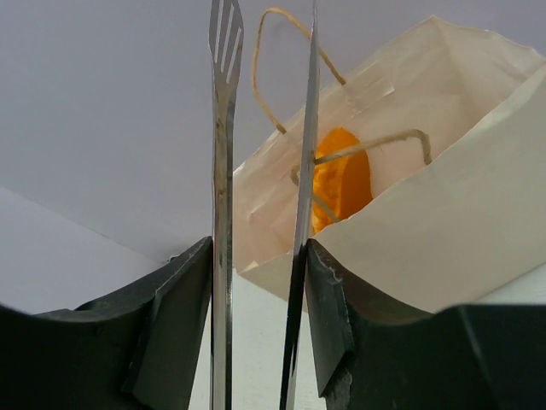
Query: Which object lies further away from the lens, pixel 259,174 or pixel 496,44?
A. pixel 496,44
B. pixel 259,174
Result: B
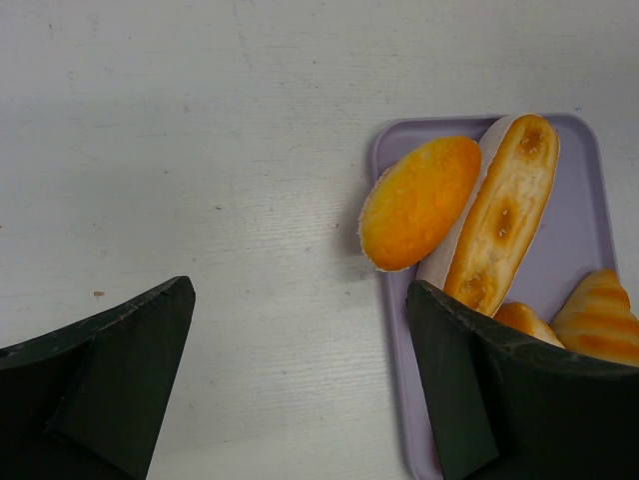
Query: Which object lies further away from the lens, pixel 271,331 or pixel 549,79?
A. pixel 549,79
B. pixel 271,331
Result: A
